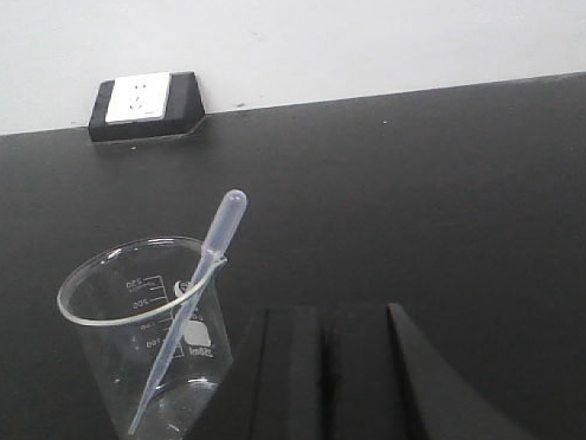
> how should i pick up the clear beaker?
grip it gently and keep it upright, since it may be breakable and there's something loose standing in it.
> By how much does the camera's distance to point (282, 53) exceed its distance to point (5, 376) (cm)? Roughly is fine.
43 centimetres
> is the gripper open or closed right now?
it looks closed or very nearly so, with the dark blurry fingers close together.
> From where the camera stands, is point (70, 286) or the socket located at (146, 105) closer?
point (70, 286)
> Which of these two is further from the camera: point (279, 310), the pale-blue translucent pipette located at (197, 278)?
the pale-blue translucent pipette located at (197, 278)
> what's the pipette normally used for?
it's for sucking up small amounts of liquid and dripping them out somewhere else.
